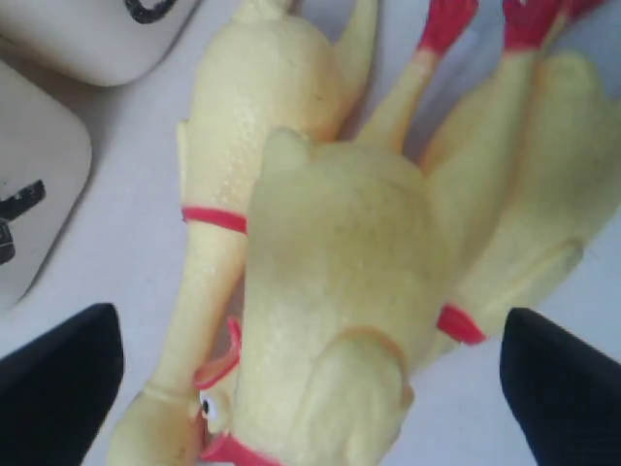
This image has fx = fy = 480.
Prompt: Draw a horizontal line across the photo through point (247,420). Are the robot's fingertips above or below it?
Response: Above

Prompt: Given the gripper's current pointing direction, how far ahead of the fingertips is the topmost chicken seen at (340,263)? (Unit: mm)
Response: About 30 mm

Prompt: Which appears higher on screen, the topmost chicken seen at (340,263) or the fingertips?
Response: The topmost chicken seen at (340,263)

